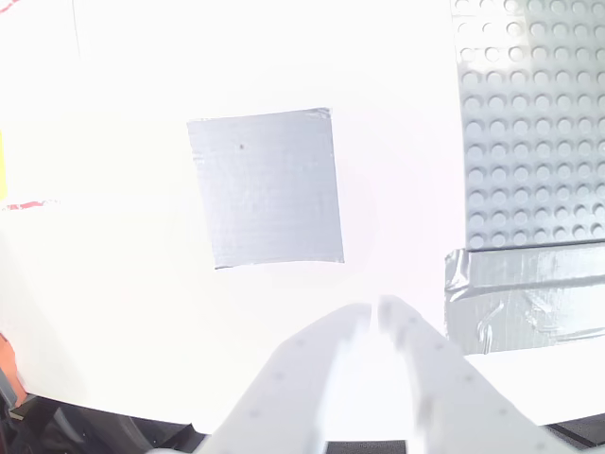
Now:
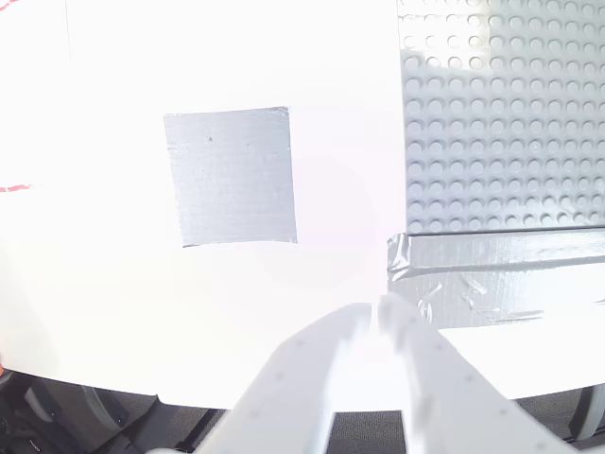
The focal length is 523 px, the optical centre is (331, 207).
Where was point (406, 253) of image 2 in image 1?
[465, 271]
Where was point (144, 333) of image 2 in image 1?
[174, 360]
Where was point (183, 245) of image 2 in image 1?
[215, 267]
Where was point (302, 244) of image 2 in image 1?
[350, 263]
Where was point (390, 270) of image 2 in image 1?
[448, 289]
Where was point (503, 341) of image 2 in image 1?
[565, 362]
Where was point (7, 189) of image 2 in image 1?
[19, 206]
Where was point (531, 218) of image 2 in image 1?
[600, 228]
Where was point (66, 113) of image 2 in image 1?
[79, 122]
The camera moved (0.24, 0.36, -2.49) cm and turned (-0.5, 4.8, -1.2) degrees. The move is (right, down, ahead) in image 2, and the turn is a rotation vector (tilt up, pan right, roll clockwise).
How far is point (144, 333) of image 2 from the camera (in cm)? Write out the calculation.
Same point in image 1: (174, 360)
Lens distortion: too large to triangulate
Estimated depth ≈ 23.8 cm
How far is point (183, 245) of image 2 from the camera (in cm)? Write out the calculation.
Same point in image 1: (215, 267)
Lens distortion: too large to triangulate
Estimated depth ≈ 21.7 cm
